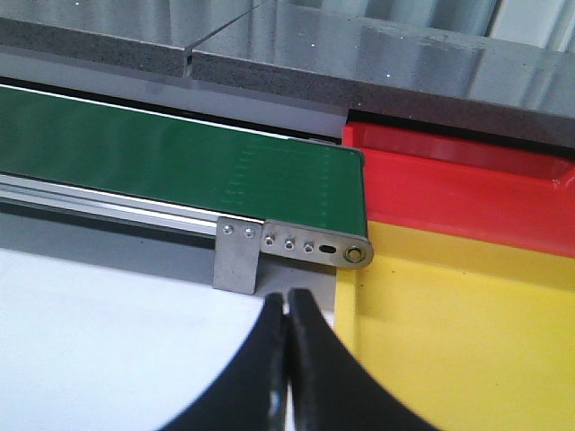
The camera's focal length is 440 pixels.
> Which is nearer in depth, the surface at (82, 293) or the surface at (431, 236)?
The surface at (82, 293).
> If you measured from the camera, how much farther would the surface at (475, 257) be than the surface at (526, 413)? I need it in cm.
Approx. 11.7 centimetres.
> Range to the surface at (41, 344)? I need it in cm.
Approx. 28.8 centimetres.
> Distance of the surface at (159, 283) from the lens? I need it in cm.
Approx. 34.8 centimetres.
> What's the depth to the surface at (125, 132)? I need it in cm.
Approx. 40.5 centimetres.
